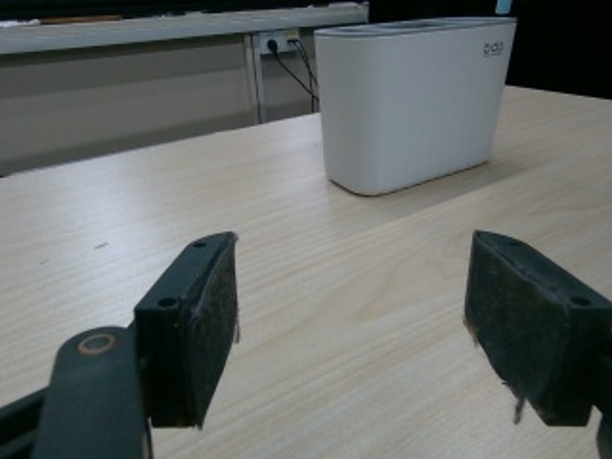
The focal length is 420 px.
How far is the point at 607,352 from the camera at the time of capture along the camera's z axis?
6.8 centimetres

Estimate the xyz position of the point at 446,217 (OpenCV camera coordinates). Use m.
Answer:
(0.094, -0.008, 0.274)

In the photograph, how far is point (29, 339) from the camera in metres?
0.19

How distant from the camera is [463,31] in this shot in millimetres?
271

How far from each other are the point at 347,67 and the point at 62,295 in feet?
0.70

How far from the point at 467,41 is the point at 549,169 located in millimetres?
135

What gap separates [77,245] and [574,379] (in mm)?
277

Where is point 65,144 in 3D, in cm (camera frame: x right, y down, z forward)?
(-76.1, -27.0, 133.6)

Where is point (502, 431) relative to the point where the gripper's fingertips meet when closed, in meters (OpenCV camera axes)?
(0.054, 0.062, 0.026)

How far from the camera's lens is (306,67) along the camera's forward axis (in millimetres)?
1624

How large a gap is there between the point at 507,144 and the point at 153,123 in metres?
1.31

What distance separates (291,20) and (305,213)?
1433mm

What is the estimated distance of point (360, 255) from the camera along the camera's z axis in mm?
240

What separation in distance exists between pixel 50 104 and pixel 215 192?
1221 millimetres

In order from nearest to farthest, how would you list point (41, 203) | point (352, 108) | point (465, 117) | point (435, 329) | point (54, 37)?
point (435, 329) → point (352, 108) → point (465, 117) → point (41, 203) → point (54, 37)

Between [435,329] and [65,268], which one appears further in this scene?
[65,268]

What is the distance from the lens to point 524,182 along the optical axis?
0.32 meters

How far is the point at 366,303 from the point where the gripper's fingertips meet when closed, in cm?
9.5

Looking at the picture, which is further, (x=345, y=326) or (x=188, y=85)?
(x=188, y=85)

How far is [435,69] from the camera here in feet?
0.90

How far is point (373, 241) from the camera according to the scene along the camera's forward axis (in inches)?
9.93

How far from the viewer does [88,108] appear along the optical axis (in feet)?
4.36

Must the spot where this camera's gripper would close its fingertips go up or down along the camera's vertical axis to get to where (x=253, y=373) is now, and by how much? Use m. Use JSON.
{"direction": "down", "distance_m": 0.051}

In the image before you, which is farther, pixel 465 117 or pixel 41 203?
pixel 41 203

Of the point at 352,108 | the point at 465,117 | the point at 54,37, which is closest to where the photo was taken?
the point at 352,108

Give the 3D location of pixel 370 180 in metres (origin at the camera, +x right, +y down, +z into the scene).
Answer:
(0.046, -0.035, 0.297)

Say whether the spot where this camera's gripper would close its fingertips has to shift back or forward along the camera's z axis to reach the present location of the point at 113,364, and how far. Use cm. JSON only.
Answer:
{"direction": "back", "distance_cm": 5.1}
